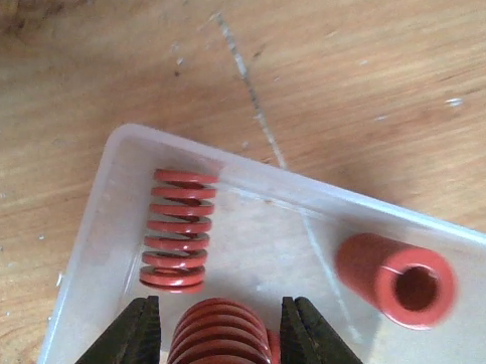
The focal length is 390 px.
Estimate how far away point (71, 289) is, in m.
0.13
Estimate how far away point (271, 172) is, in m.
0.13
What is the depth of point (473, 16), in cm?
19.5
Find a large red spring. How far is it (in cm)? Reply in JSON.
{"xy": [176, 260], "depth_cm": 16.6}
